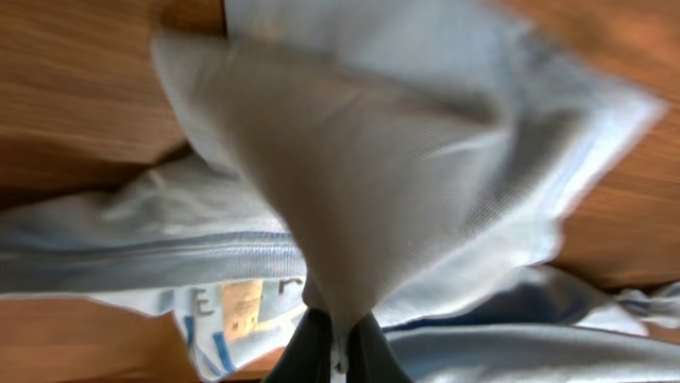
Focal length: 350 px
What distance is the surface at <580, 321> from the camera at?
11.3 inches
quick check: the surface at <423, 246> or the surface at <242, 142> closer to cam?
the surface at <242, 142>
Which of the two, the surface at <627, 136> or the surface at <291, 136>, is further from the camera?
the surface at <627, 136>
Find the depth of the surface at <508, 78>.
5.8 inches
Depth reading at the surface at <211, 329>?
6.6 inches
